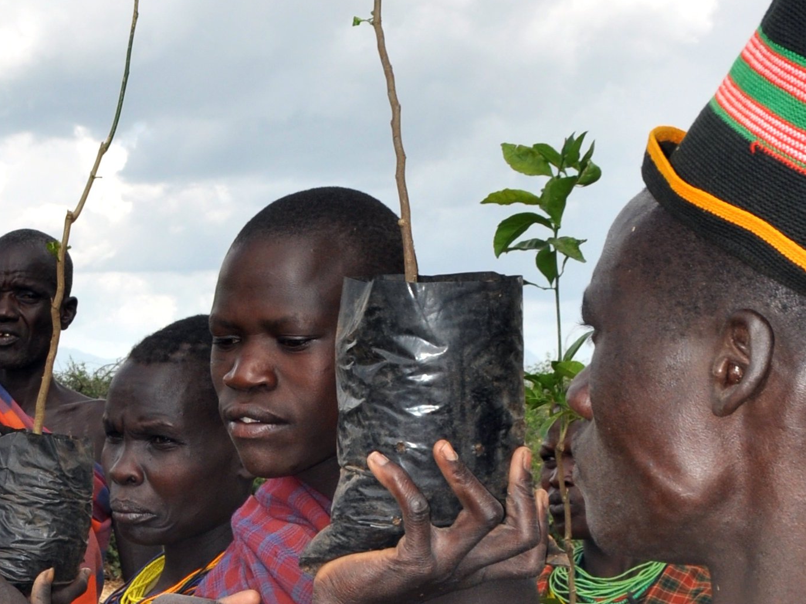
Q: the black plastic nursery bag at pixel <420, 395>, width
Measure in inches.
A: Something like 5.9 inches.
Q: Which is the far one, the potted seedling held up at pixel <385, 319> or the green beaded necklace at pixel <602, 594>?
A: The green beaded necklace is further.
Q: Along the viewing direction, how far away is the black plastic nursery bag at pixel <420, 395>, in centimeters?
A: Estimated at 112.2 centimeters.
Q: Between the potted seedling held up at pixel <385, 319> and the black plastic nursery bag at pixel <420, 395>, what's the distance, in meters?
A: I'd say 0.063 meters.
